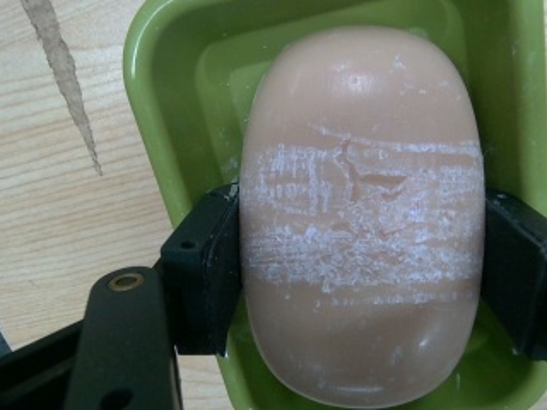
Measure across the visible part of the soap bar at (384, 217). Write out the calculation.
Actual size ≈ 5.1 cm
Edge pixels: (240, 217), (482, 217)
Apparent size = 482 − 240 = 242 px
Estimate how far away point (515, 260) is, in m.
0.072
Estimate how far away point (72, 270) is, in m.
0.143
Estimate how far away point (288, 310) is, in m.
0.077
